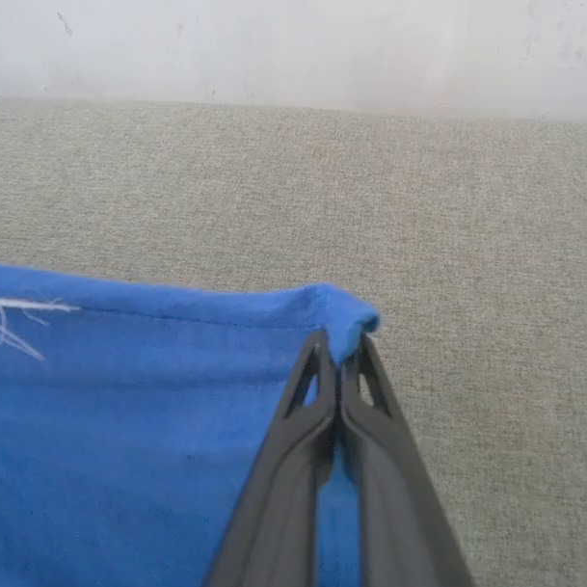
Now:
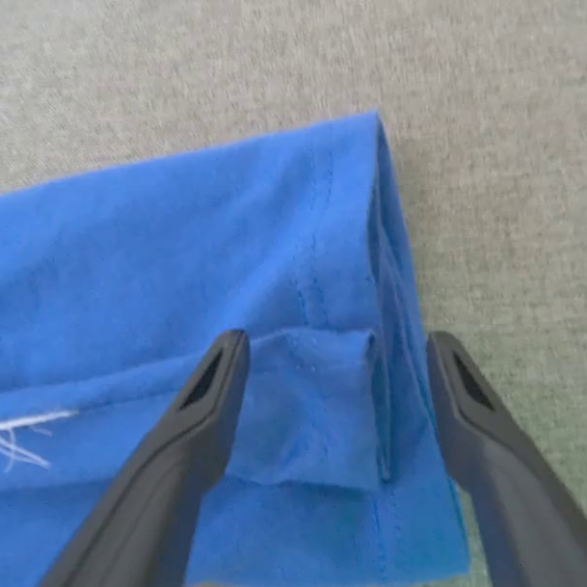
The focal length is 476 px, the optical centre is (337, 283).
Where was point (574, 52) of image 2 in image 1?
[532, 528]
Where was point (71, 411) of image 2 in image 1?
moved
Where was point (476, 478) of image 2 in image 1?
on the gripper
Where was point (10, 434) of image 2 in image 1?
moved
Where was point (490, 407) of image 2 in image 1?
on the gripper
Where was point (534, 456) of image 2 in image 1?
on the gripper
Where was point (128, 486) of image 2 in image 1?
on the gripper
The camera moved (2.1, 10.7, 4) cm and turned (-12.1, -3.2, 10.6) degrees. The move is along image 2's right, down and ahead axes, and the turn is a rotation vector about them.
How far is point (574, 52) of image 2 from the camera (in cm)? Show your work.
Match in image 1: (532, 528)
Lens distortion: small
With the camera's turn undone = (532, 528) rotated by (12.1, 3.2, -10.6) degrees = (579, 378)
Parallax in y = 378 - 52 = 326 px
Pixels from centre = 378 - 283 = 95 px
Depth = (focal length * move down - pixels from centre * move ahead) / parallax = (476 * 10.7 - 95 * 4) / 326 = (5093.2 - 380) / 326 = 4713.2 / 326 = 14.5 cm
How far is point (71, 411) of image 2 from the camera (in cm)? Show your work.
Match in image 1: it moved, so can't triangulate
Estimated depth ~ 11.3 cm
